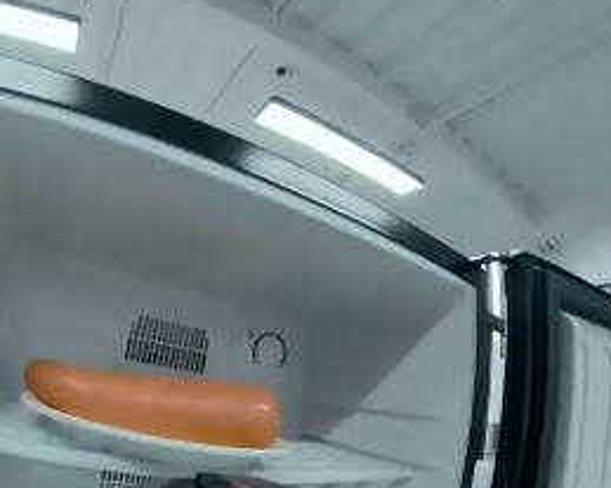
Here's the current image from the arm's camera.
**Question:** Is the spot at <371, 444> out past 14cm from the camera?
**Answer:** yep

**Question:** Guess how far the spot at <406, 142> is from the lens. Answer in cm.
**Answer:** 257.6cm

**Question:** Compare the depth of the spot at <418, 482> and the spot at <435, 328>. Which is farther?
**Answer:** the spot at <435, 328>

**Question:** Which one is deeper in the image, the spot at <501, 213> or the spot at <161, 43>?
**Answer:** the spot at <501, 213>

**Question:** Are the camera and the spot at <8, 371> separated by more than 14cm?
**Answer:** yep

